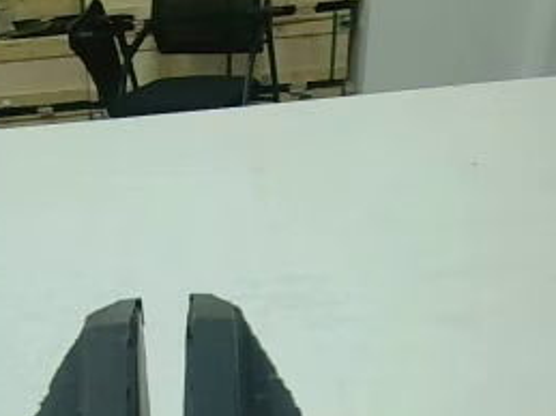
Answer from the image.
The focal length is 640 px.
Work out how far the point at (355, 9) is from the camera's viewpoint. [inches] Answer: 108.6 in, roughly.
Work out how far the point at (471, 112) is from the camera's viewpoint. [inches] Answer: 23.5 in, roughly.
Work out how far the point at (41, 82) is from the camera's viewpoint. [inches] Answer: 102.8 in, roughly.
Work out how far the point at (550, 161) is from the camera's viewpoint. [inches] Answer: 18.5 in, roughly.
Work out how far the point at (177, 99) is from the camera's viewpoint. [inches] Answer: 89.9 in, roughly.
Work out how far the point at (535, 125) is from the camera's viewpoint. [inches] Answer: 21.7 in, roughly.
